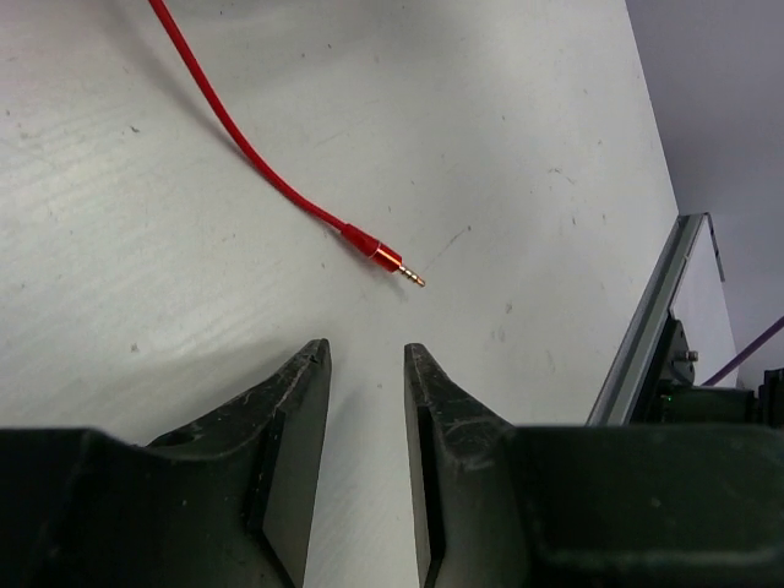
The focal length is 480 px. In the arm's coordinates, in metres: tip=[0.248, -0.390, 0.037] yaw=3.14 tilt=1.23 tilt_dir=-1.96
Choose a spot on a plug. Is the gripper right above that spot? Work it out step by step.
Plug: pixel (387, 259)
Where the gripper would land: (326, 355)
Offset right in the picture ≈ 0.019 m
Offset up in the picture ≈ 0.035 m
Picture right, in the arm's axes = (cos(yaw), sin(yaw)) = (cos(3.14), sin(3.14)) = (-1.000, 0.002)
Picture up, in the arm's axes = (-sin(yaw), cos(yaw)) = (-0.002, -1.000)
Move = offset right × picture right + offset up × picture up = 0.019 × (-1.000, 0.002) + 0.035 × (-0.002, -1.000) = (-0.019, -0.035) m
Target = tip + move = (0.248, -0.390) + (-0.019, -0.035) = (0.229, -0.425) m
Length of the move = √((-0.019)² + (-0.035)²) = 0.040 m
Lined up (within 0.02 m)? 0.040 ≥ 0.02, so no
